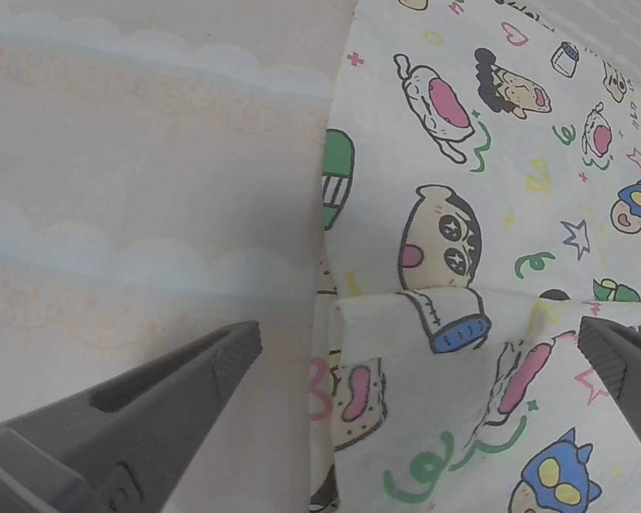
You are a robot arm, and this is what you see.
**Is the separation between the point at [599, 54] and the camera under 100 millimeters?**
No.

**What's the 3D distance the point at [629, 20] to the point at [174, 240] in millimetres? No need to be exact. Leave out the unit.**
587

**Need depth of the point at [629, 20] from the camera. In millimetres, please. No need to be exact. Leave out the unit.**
266

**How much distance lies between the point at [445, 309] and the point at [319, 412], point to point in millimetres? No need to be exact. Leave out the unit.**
52

